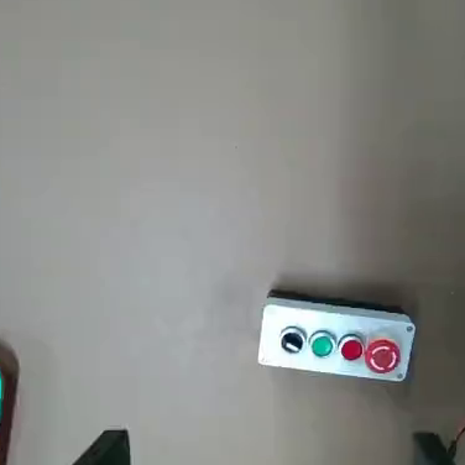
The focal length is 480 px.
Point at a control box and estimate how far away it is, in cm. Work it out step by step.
Location: (313, 335)
Opposite edges: (261, 328), (410, 347)
Size in pixels = √((410 - 261)² + (347 - 328)²) = 150 px
Real size ≈ 16.9 cm
Distance from the camera = focal length · real size / size in pixels = 480 · 16.9 / 150 = 54.1 cm
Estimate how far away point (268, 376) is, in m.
0.618
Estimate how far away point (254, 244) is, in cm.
57.8
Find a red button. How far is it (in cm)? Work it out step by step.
Location: (381, 356)
Opposite edges: (365, 356), (400, 356)
Size in pixels = 400 - 365 = 35 px
Real size ≈ 3.8 cm
Distance from the camera = focal length · real size / size in pixels = 480 · 3.8 / 35 = 52.1 cm
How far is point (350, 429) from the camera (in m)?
0.637
